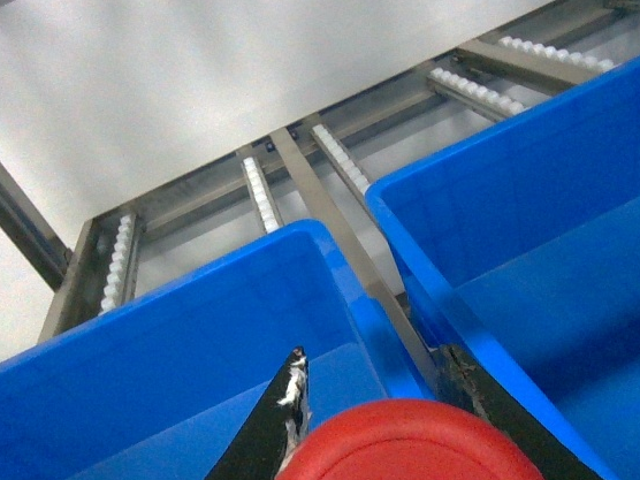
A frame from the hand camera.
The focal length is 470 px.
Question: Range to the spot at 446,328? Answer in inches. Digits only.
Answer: 11.1

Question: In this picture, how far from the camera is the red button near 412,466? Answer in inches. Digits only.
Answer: 2.4

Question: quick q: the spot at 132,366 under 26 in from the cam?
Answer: Yes

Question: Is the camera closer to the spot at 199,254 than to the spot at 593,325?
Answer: No

